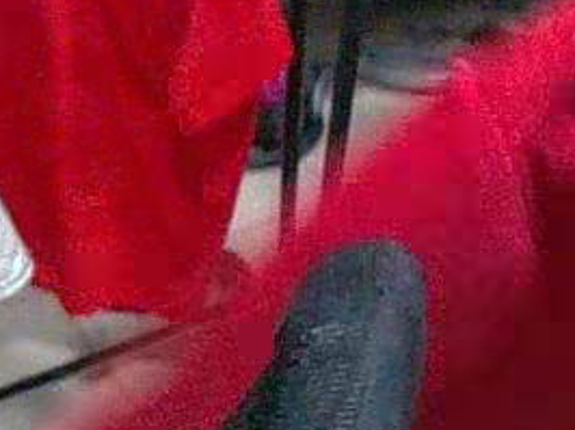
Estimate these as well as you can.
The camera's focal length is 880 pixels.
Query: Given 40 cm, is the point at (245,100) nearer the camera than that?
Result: no
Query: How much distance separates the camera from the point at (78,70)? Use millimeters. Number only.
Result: 936
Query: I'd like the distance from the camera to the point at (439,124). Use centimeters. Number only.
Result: 10.3
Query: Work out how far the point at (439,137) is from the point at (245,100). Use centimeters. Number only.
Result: 81.3
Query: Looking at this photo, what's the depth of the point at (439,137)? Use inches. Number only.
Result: 4.0
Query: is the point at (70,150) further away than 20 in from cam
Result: yes
